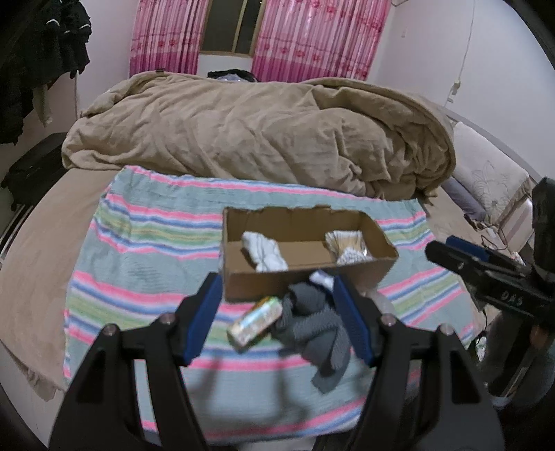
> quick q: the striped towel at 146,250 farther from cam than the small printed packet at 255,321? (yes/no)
Yes.
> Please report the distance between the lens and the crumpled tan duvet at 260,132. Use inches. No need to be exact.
18 inches.
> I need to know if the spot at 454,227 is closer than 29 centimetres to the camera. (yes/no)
No.
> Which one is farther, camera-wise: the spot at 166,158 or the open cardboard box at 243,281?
The spot at 166,158.
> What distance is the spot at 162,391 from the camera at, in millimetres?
43 millimetres.
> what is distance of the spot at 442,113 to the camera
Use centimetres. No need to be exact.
40 centimetres.
